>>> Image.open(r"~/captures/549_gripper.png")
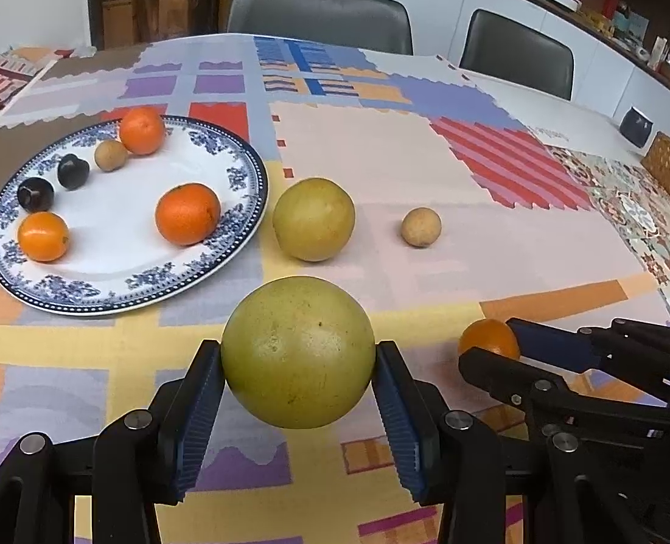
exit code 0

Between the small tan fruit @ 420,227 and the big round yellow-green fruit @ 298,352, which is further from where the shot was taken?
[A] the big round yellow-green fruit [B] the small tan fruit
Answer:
B
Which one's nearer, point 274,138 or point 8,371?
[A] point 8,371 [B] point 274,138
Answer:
A
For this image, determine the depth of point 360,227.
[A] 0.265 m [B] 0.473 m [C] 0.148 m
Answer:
A
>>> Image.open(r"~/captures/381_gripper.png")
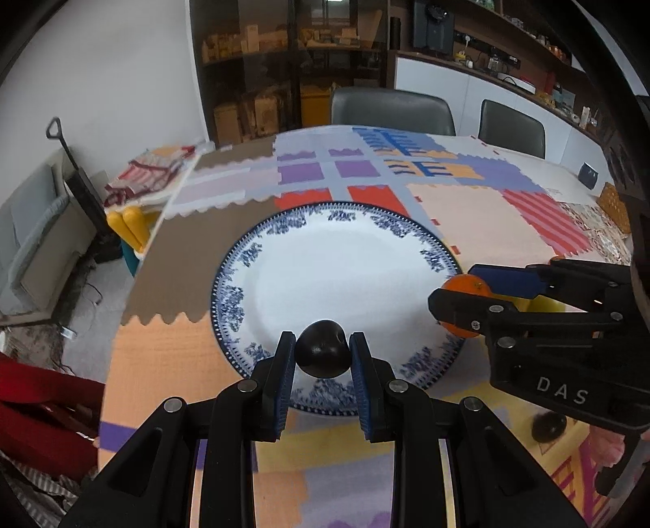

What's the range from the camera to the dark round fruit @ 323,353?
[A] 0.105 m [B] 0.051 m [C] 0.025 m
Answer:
A
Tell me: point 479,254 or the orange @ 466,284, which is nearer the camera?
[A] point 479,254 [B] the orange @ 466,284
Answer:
B
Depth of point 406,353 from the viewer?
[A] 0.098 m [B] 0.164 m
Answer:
B
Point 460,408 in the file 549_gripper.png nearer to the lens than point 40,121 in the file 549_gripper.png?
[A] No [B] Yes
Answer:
B
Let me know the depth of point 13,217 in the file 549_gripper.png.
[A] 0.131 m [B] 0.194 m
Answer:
B
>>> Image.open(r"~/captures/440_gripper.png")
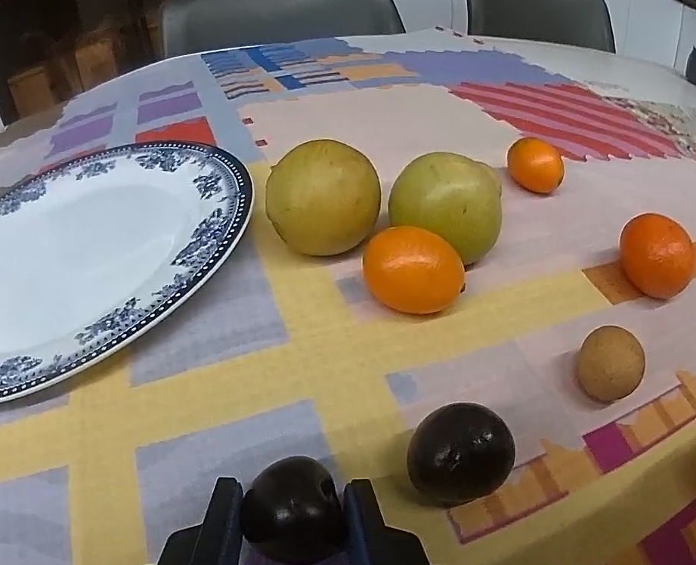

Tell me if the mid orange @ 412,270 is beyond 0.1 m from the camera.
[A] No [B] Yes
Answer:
B
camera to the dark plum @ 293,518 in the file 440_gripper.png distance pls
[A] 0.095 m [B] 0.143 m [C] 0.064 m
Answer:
A
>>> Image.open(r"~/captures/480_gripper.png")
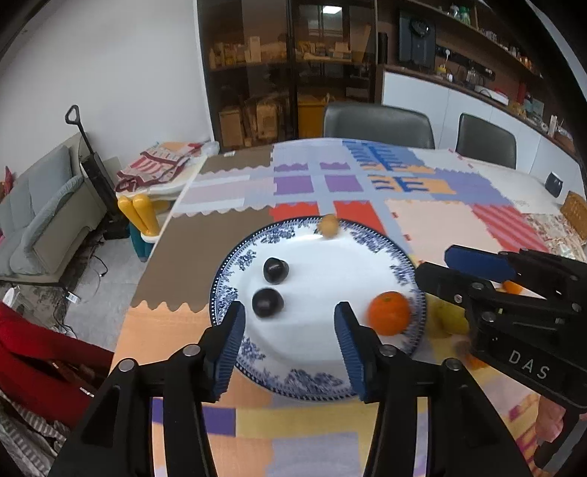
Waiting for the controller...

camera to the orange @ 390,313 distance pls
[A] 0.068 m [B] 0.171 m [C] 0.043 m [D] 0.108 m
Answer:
B
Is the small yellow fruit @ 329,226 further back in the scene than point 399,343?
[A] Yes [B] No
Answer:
A
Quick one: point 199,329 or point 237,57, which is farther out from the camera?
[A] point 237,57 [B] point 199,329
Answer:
A
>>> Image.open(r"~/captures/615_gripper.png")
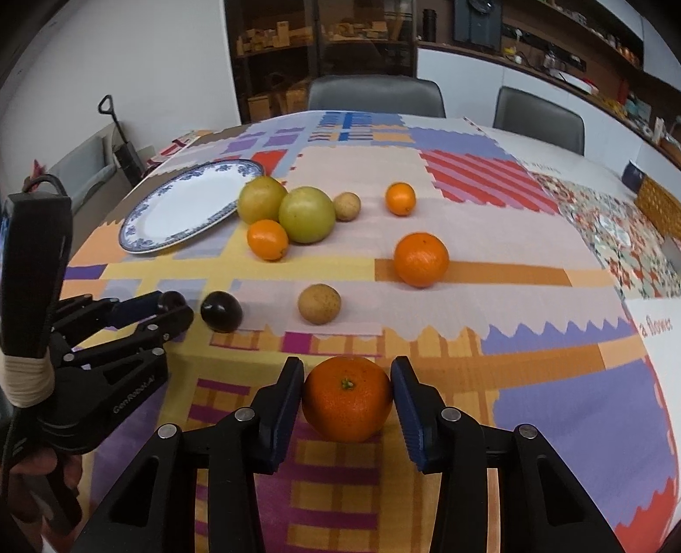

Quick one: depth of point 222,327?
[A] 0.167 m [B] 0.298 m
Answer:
A
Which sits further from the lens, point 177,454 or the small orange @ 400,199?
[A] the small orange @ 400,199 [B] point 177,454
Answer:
A
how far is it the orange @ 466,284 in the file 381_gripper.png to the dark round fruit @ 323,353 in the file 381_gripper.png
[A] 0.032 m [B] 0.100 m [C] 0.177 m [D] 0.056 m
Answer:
B
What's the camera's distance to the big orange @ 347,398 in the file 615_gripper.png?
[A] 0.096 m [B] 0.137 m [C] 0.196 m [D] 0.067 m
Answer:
A
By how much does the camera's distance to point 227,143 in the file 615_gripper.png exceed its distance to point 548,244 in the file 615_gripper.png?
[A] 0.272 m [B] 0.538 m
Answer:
A
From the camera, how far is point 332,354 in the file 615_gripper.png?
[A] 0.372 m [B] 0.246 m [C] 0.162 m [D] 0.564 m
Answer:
C
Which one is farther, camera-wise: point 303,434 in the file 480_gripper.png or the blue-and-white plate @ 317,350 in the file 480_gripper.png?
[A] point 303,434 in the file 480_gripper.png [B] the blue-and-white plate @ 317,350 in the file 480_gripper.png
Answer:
B
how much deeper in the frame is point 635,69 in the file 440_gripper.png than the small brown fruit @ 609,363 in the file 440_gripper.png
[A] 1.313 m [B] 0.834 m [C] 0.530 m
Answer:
C
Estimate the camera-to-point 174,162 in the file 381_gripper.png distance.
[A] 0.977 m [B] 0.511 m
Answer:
A
